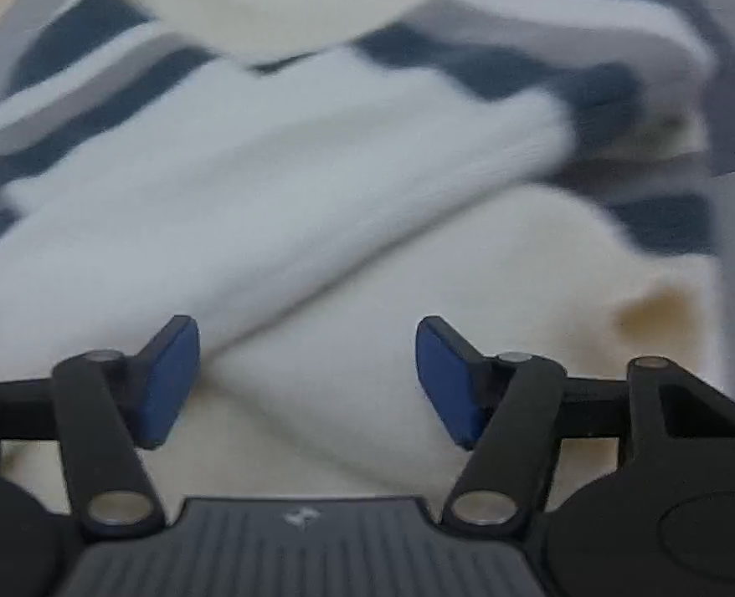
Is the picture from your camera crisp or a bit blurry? It's a bit blurry, with the fabric looking soft and lacking fine detail.
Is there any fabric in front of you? Yes, there is fabric spread out in front of the gripper.
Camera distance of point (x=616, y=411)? around 86 mm
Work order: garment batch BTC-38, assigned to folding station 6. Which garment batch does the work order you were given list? The work order lists garment batch BTC-38.
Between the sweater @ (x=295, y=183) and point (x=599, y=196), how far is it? around 118 mm
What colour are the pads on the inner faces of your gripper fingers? The pads are dark blue.
